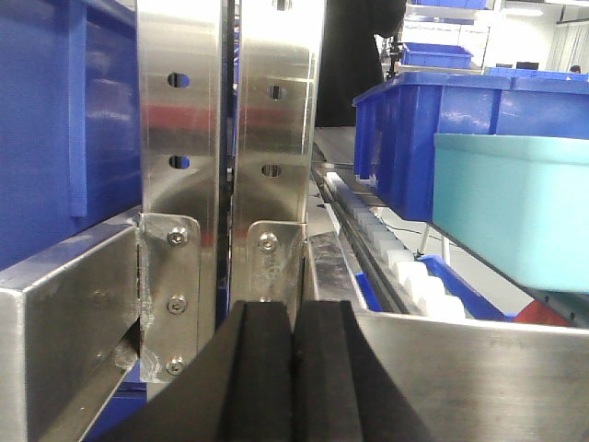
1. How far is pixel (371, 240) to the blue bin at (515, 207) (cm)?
About 15 cm
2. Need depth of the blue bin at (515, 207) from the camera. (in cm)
About 33 cm
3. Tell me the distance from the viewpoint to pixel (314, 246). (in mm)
About 271 mm
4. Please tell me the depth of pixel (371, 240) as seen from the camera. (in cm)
About 45 cm
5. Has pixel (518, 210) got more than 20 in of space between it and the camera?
No
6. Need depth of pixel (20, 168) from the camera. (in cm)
About 26 cm
